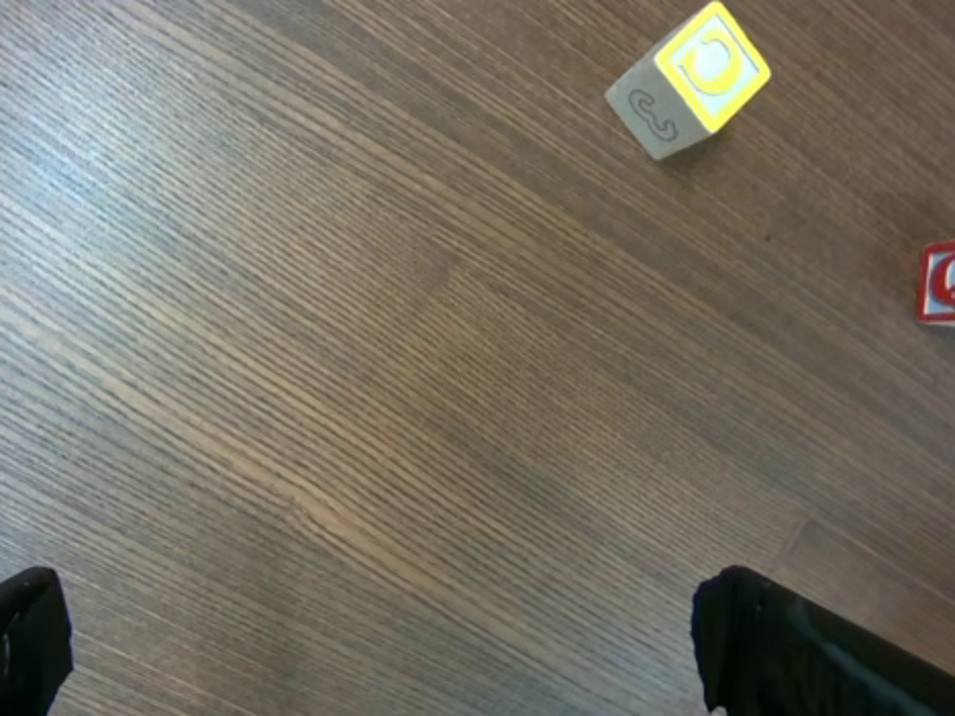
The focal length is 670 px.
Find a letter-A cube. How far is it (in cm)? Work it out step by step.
Position in the image: (702, 72)
Edge pixels: (657, 43), (721, 123)
Size in pixels = √((721 − 657)² + (123 − 43)²) = 102 px
True size ≈ 3.1 cm
Depth = focal length × true size ÷ size in pixels = 670 × 3.1 ÷ 102 = 20.4 cm
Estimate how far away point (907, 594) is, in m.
0.252
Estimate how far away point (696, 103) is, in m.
0.199
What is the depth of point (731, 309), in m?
0.236
